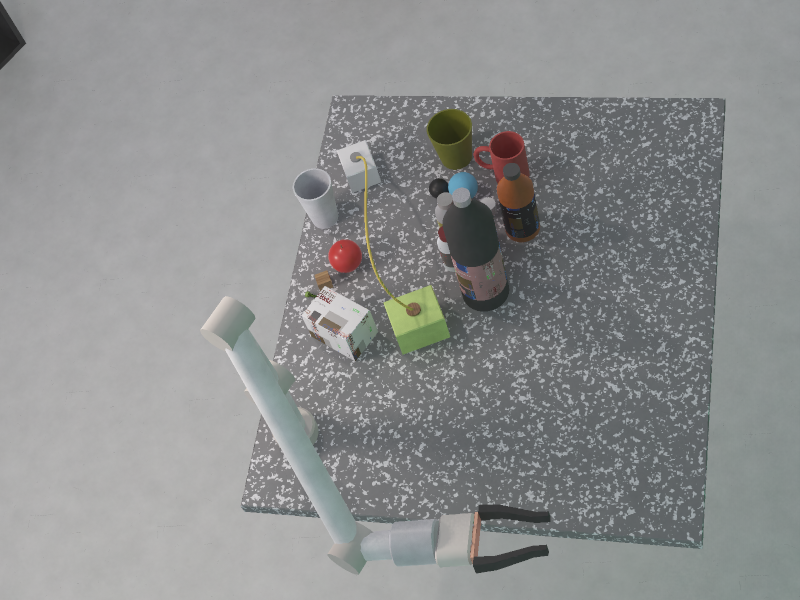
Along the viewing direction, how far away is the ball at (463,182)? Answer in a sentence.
It's 8.7 feet away.
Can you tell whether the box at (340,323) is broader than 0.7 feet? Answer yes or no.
no
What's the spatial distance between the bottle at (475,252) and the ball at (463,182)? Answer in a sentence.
My estimate is 1.0 feet.
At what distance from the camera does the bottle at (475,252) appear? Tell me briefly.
7.8 feet, roughly.
